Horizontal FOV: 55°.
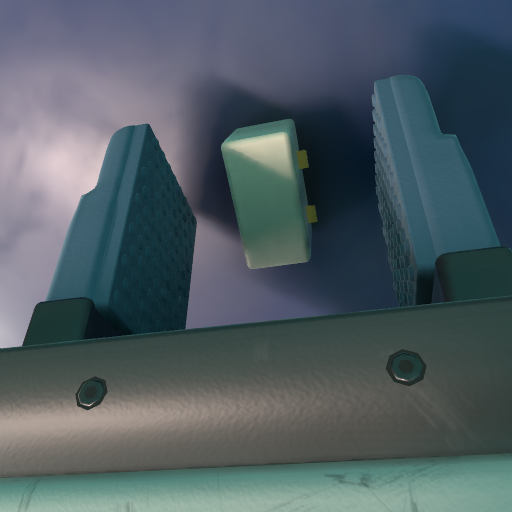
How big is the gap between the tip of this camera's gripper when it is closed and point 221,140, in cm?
2.5

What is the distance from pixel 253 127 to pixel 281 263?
39mm

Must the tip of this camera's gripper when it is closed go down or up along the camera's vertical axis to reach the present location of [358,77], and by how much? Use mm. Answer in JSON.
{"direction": "up", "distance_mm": 25}

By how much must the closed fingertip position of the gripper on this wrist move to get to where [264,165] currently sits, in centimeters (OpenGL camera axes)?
(-0.2, -0.2, 0.4)

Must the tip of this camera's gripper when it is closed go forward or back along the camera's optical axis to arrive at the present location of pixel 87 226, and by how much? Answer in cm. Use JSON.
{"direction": "back", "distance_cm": 2.9}

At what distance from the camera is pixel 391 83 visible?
10.6 cm

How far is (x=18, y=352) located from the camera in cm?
7.7

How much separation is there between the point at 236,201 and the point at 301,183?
20 millimetres

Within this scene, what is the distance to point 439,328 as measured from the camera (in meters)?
0.064

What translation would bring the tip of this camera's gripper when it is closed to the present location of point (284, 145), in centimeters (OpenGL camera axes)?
(0.3, 0.3, 0.7)

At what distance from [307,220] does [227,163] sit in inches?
1.16

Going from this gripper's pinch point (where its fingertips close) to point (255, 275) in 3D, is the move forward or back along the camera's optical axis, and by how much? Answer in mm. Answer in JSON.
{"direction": "forward", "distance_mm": 35}

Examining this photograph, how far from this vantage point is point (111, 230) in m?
0.099

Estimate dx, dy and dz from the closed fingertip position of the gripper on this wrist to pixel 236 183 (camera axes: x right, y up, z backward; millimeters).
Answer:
(-9, -6, 2)

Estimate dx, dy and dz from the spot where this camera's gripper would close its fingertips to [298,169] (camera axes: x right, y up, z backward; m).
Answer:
(0.007, -0.002, -0.004)

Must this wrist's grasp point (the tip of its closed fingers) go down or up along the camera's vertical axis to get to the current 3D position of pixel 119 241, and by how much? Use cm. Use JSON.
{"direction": "down", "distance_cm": 2.2}

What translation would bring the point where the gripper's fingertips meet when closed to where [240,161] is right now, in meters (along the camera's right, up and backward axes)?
(-0.008, -0.001, 0.004)

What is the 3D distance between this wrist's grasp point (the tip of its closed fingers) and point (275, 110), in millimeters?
22

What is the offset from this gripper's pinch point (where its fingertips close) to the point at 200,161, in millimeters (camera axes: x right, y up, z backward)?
(-21, 4, -20)

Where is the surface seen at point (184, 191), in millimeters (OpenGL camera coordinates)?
(-22, 20, -154)
